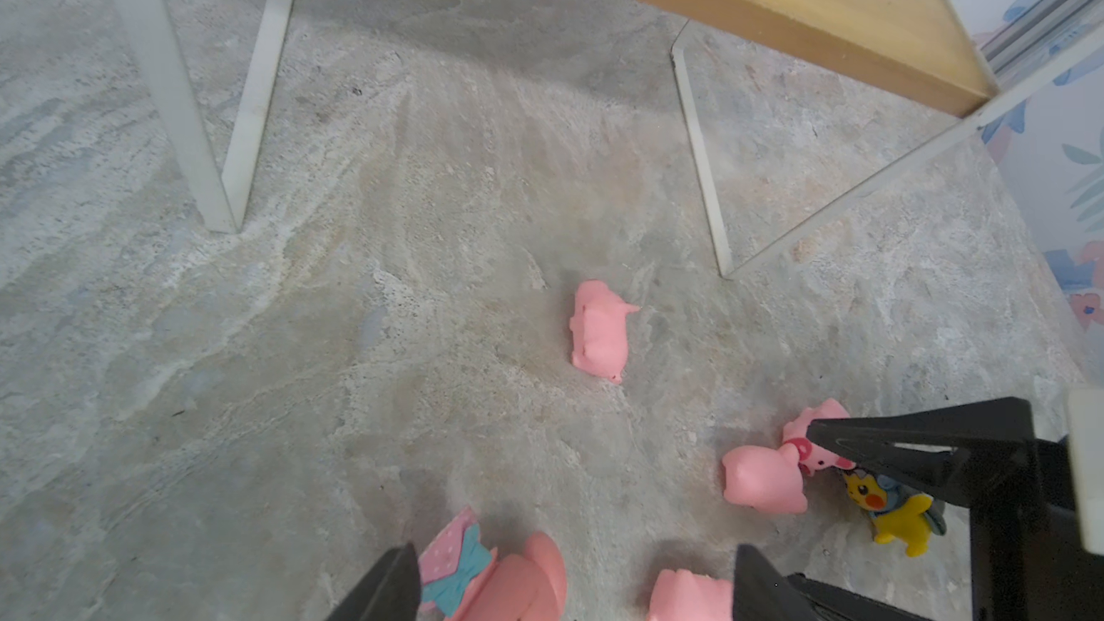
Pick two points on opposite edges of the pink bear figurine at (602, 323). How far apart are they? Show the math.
Real size ≈ 4.1 cm
Edge pixels: (590, 374), (610, 290)
Size in pixels = √((610 - 590)² + (374 - 290)²) = 86 px
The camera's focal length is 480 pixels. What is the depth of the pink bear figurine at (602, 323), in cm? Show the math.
Distance = focal length × real size / size in pixels = 480 × 4.1 / 86 = 22.9 cm
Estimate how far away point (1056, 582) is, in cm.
15.8
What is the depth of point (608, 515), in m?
0.230
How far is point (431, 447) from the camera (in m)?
0.212
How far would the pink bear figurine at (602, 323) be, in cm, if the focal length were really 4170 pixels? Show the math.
Distance = focal length × real size / size in pixels = 4170 × 4.1 / 86 = 198.8 cm
